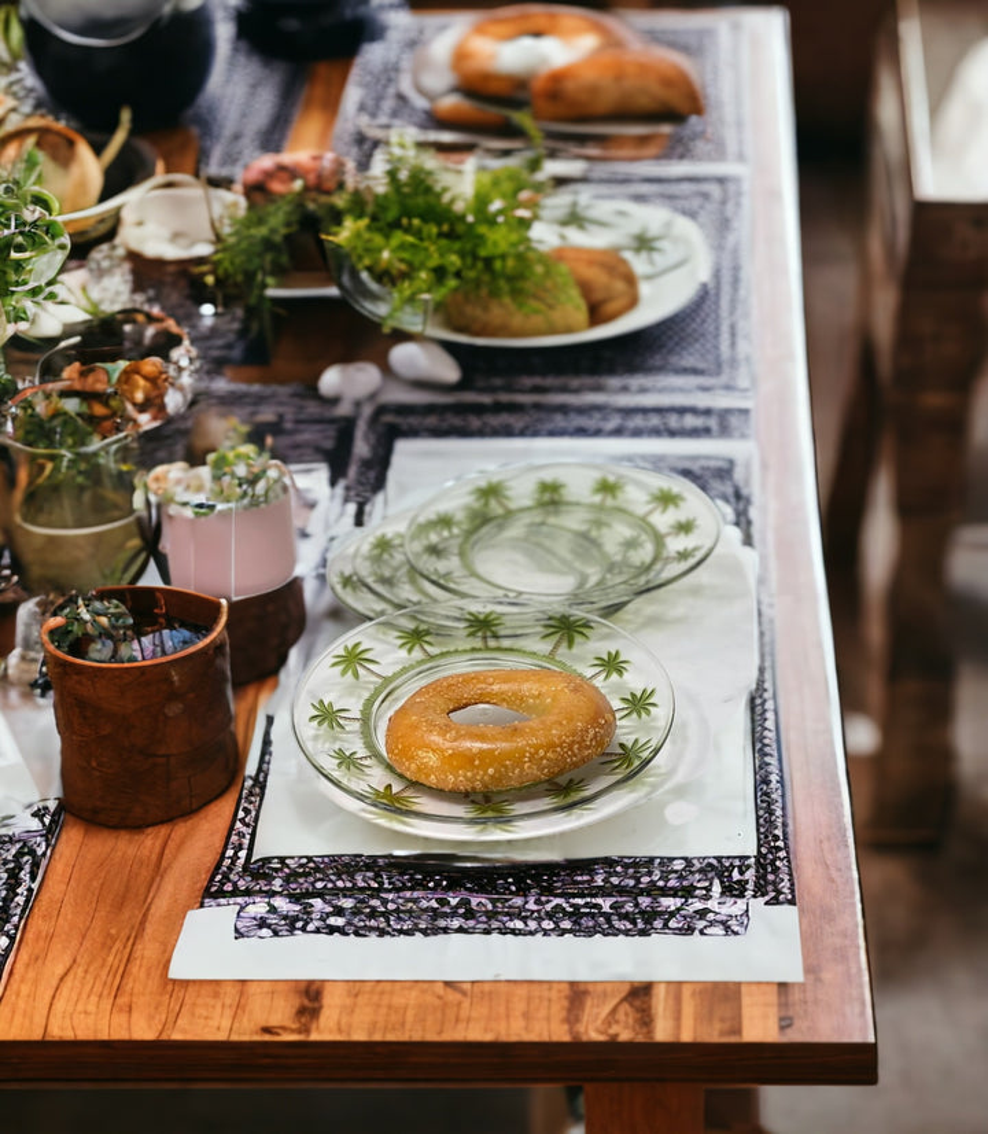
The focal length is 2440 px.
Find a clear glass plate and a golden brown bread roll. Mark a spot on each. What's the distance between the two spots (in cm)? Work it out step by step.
Clear glass plate: at (465, 645), depth ≈ 149.1 cm
Golden brown bread roll: at (505, 746), depth ≈ 134.9 cm
Difference in the image plane ≈ 5.6 cm
Depth difference = 149.1 − 134.9 = 14.2 cm
Straight-line distance = √(difference in the image plane² + depth difference²) = √(5.6² + 14.2²) = 15.3 cm
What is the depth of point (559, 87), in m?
2.183
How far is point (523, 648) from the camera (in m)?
1.480
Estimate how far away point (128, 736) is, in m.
1.350
